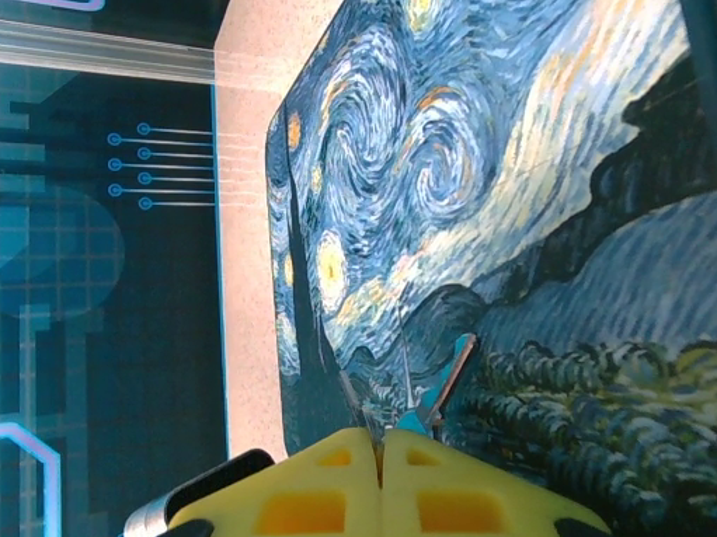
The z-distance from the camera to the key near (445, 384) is 10.8 cm.
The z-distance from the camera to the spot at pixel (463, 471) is 7.5 cm.
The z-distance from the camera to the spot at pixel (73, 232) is 74.5 cm.
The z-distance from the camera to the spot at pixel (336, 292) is 15.7 cm.
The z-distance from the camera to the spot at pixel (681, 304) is 6.3 cm.
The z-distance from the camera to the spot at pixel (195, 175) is 81.8 cm.
